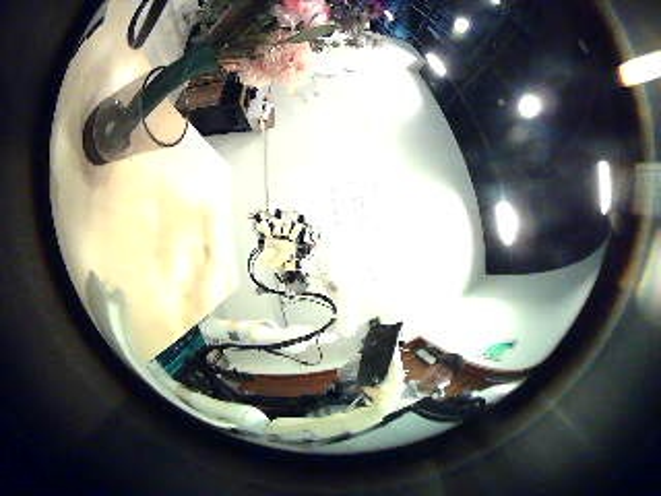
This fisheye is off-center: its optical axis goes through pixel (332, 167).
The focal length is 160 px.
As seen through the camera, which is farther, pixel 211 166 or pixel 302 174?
pixel 302 174

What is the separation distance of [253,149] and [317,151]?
665 mm

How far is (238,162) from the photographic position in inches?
55.62

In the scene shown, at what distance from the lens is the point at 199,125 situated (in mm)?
1261

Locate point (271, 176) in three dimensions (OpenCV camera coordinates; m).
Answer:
(-0.583, 0.085, 1.432)

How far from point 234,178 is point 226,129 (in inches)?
22.20

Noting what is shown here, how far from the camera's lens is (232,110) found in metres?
1.251

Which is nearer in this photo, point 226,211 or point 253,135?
point 226,211

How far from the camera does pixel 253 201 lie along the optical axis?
4.317ft

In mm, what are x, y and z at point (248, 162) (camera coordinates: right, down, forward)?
(-831, -55, 1436)

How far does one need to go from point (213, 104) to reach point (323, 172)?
4.040 feet

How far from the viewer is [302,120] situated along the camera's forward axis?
172.9 centimetres

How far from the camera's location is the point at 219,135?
1.470m

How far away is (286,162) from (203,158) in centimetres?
93.3

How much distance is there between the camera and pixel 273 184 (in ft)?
4.613

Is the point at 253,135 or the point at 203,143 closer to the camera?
the point at 203,143

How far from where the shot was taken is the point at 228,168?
88.0 centimetres
